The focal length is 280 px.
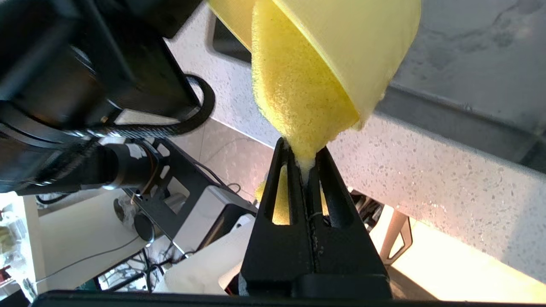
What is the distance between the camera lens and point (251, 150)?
154.6 centimetres

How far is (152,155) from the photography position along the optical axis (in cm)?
54.4

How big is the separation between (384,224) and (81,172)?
928 millimetres

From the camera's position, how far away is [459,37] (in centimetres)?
44.1

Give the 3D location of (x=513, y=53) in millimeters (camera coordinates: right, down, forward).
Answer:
(362, -151, 411)

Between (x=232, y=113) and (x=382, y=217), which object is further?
(x=382, y=217)

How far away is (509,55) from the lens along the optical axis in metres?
0.413

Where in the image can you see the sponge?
(294, 98)

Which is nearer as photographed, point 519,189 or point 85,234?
point 519,189

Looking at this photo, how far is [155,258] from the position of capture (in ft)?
7.491

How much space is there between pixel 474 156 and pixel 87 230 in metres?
2.042

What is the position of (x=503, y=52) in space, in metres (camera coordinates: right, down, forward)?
(0.352, -0.155, 0.416)

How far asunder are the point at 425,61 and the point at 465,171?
0.850 ft

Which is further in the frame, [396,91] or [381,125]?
[396,91]

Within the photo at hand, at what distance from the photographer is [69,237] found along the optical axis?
1615 millimetres

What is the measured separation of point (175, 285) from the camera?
26.4 cm

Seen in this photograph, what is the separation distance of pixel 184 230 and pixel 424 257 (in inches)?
40.96

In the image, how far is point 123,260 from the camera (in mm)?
1689

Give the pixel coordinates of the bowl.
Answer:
(349, 47)
